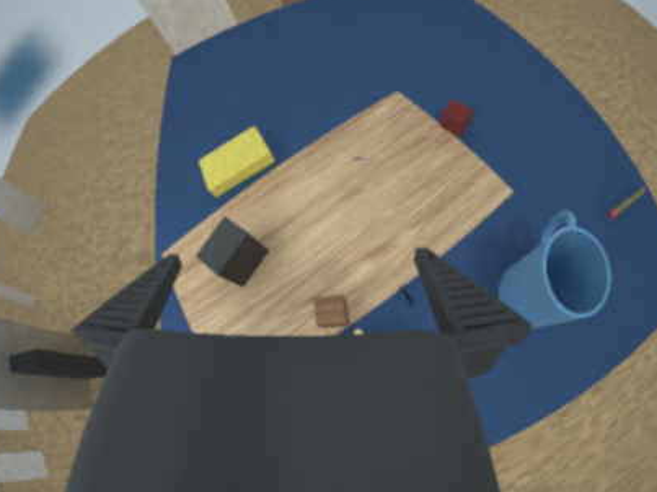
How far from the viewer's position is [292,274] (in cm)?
34.2

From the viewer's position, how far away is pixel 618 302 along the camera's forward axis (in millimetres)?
246

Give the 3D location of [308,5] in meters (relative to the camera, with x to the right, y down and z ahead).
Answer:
(-0.043, -0.602, 0.567)

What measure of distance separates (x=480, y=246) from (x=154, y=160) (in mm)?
1692

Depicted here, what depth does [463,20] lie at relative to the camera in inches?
17.93

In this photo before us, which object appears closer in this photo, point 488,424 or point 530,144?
point 488,424

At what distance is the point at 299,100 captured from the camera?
0.44m

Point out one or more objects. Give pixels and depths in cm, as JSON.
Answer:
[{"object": "pencil", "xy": [626, 202], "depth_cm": 27.0}, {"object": "mug", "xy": [566, 274], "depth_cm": 24.4}, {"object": "block", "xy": [331, 311], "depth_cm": 28.4}, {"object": "cube", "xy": [455, 118], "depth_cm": 33.5}, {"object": "sponge", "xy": [235, 163], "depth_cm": 38.1}]

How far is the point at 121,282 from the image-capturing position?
120.1 cm

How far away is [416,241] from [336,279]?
0.329ft

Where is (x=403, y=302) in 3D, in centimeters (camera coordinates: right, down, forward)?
(8.1, 6.1, 31.0)

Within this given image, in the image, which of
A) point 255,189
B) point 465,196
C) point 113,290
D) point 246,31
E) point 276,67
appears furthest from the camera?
point 113,290

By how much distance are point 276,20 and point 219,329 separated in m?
0.69

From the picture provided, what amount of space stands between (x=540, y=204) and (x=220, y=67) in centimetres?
64.6

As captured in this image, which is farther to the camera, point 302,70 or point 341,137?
point 302,70

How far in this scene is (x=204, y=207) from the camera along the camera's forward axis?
0.40 meters

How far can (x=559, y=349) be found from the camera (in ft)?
0.83

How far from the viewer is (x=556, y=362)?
24.8 cm
